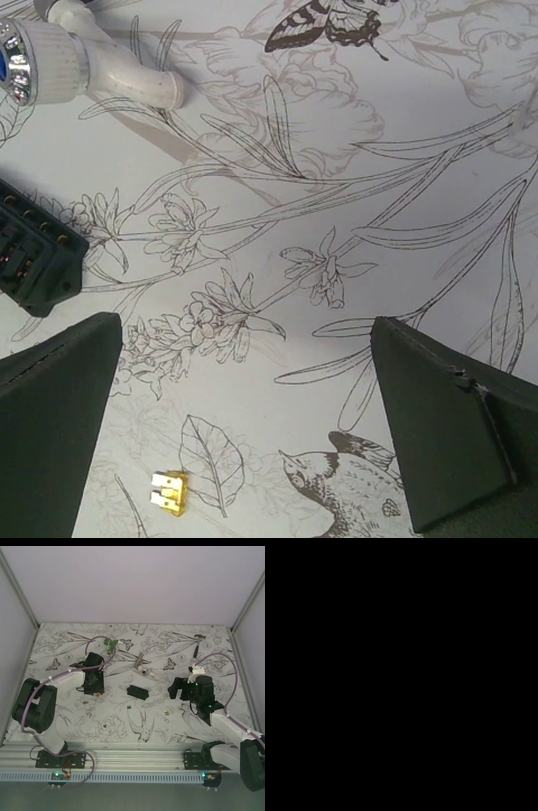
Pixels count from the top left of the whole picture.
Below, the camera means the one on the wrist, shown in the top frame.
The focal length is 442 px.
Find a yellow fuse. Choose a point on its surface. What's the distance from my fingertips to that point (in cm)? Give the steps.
Where the fingertips would meet: at (235, 324), depth ~ 14.9 cm
Yellow fuse: at (168, 493), depth ~ 22.0 cm
Forward = object depth - fingertip depth = 22.0 - 14.9 = 7.1 cm
Right of the fingertips ~ -3.6 cm
Down from the fingertips ~ 9.4 cm
Total distance = sqrt(forward**2 + right**2 + down**2) = sqrt(7.1**2 + (-3.6)**2 + 9.4**2) = 12.3 cm
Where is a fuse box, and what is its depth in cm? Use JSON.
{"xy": [0, 240], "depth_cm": 23.8}
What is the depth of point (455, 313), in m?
0.197
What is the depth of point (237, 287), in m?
0.227
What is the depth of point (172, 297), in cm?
23.6
